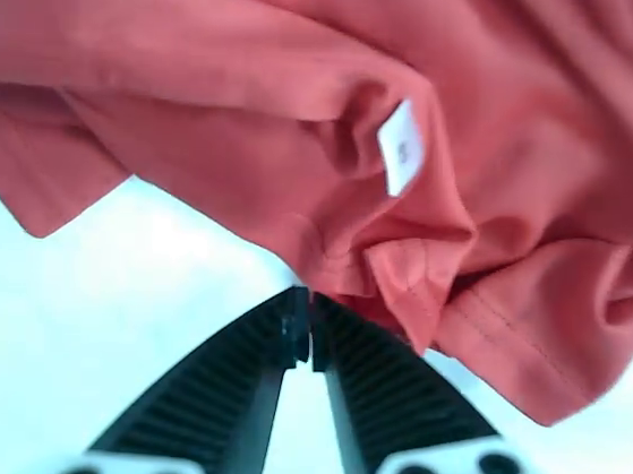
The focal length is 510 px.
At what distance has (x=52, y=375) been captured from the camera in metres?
0.19

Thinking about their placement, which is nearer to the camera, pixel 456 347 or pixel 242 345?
pixel 242 345

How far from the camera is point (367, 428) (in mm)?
89

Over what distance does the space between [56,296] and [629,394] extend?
0.22 meters

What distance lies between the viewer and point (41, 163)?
155 mm

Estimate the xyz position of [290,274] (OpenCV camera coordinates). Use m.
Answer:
(-0.009, 0.013, 0.178)

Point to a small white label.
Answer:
(400, 146)

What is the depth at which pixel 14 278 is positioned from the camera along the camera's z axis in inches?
6.99

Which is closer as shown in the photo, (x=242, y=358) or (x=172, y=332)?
(x=242, y=358)

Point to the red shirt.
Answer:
(313, 130)

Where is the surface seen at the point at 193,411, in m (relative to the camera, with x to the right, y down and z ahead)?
(-0.022, 0.030, 0.091)

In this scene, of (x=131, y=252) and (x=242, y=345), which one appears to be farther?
(x=131, y=252)

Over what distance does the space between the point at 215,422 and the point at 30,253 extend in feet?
0.39

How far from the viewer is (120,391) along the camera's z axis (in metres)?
0.19

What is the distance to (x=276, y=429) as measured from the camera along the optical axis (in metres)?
0.20

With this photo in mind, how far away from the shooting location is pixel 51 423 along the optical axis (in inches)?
7.83

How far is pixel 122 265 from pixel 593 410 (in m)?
0.19

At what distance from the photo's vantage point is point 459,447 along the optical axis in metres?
0.08

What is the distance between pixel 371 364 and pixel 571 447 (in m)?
0.15
